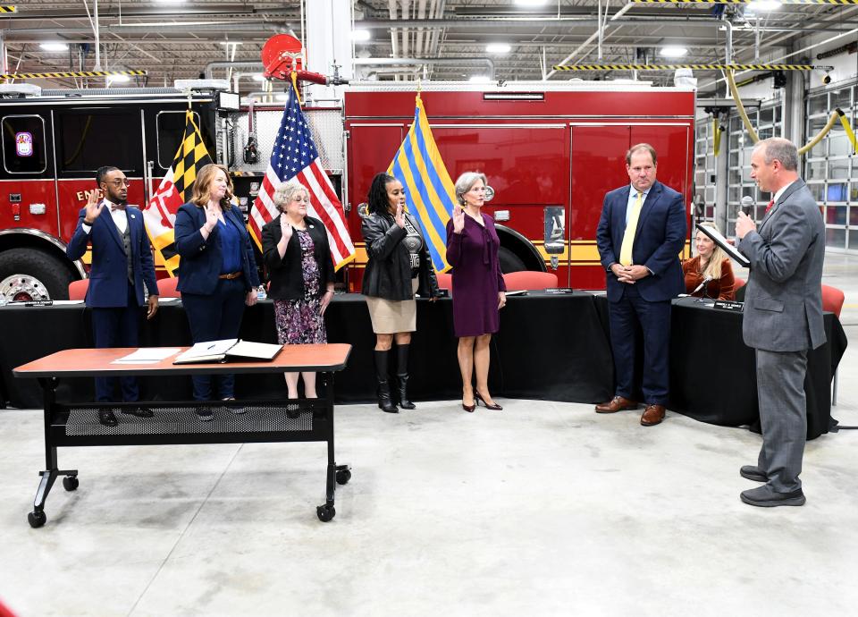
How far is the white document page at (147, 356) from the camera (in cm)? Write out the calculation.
Edge pixels: (112, 362), (181, 350)
Physical size ≈ 37.9 cm
Size in the image = √((181 - 112)² + (362 - 350)²) = 70 px
Focal length ≈ 800 px
Depth = focal length × physical size / size in the image = 800 × 37.9 / 70 = 433.1 cm
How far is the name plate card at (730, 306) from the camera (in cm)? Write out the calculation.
Edge pixels: (713, 306), (743, 307)
Physical size ≈ 21.1 cm
Size in the image = √((743 - 713)² + (307 - 306)²) = 30 px
Depth = focal length × physical size / size in the image = 800 × 21.1 / 30 = 562.7 cm
